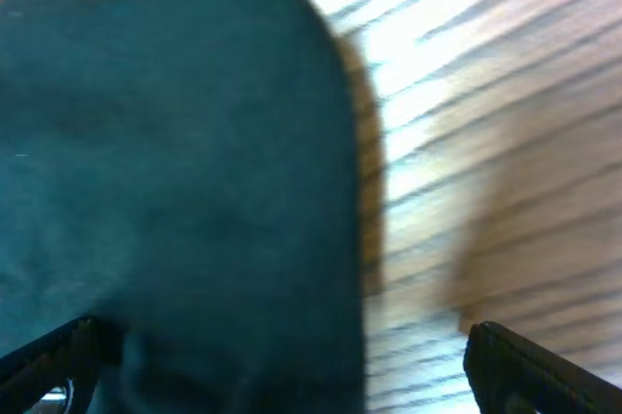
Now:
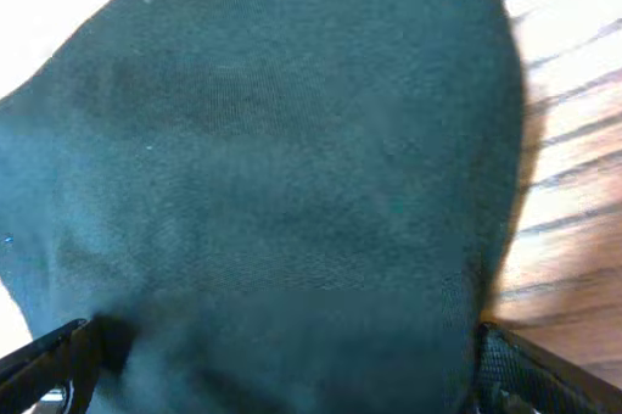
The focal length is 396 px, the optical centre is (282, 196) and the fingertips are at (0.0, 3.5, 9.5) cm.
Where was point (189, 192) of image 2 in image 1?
[65, 197]
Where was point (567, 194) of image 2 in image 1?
[419, 168]
